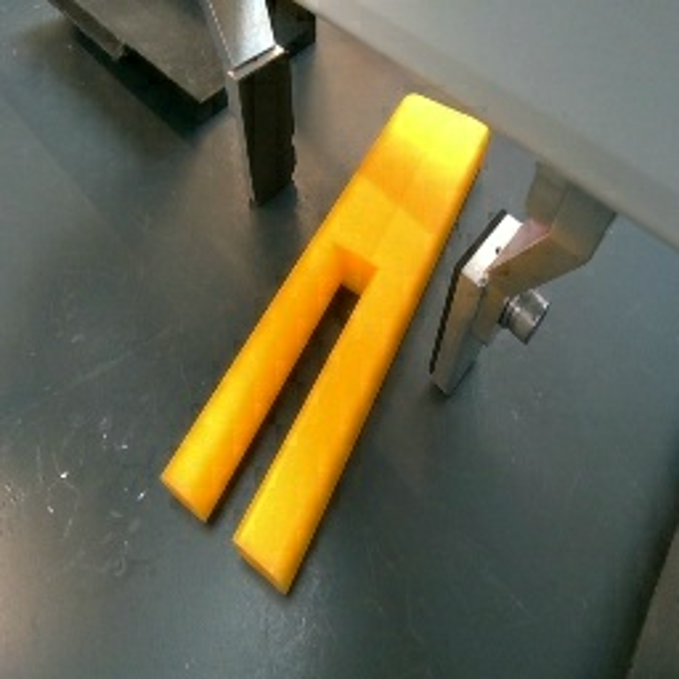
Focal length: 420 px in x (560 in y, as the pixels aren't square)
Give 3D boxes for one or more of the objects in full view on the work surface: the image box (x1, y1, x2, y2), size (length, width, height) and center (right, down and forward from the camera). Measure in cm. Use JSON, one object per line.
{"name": "yellow forked plastic block", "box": [162, 95, 488, 591], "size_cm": [14.6, 3.9, 1.5], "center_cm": [0.8, -1.3, 14.0]}

